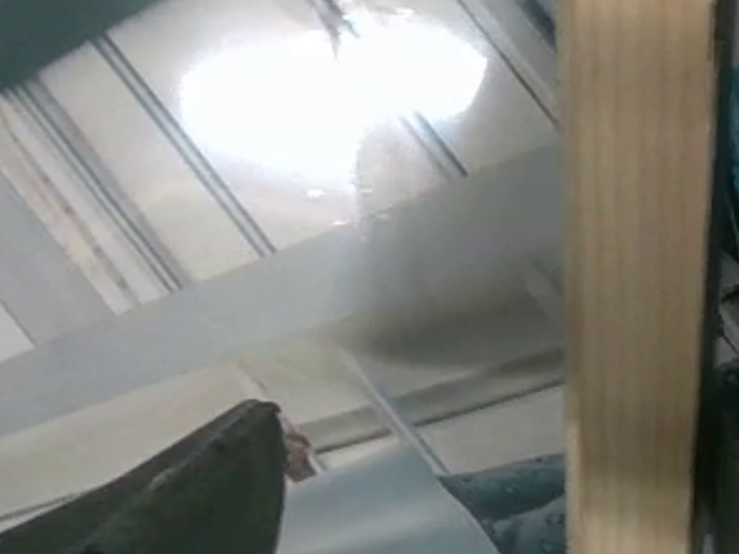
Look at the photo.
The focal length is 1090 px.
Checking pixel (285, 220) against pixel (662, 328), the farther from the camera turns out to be pixel (285, 220).
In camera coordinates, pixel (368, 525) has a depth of 19 centimeters.
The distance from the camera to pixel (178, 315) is 18 centimeters.
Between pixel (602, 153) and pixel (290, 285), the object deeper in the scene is pixel (290, 285).
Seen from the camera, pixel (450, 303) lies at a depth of 16 centimeters.
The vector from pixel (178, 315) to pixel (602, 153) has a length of 9 centimeters.
